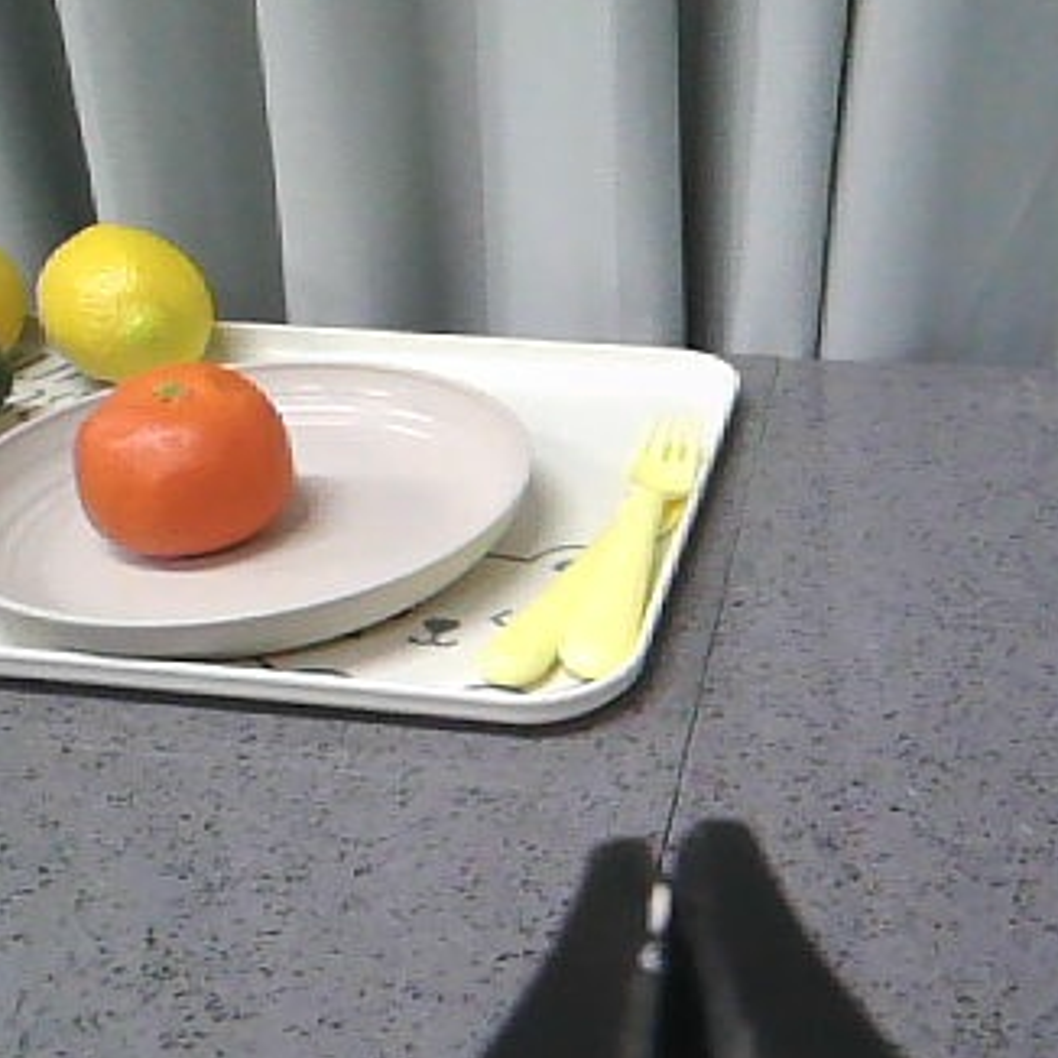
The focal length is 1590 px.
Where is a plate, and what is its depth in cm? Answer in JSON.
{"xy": [417, 462], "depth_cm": 61.7}
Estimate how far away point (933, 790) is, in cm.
43.4
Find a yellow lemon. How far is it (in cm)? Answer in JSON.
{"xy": [128, 306], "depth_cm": 64.0}
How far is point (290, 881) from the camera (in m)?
0.407
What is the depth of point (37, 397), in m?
0.674
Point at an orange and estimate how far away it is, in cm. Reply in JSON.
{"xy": [186, 468], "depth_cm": 51.4}
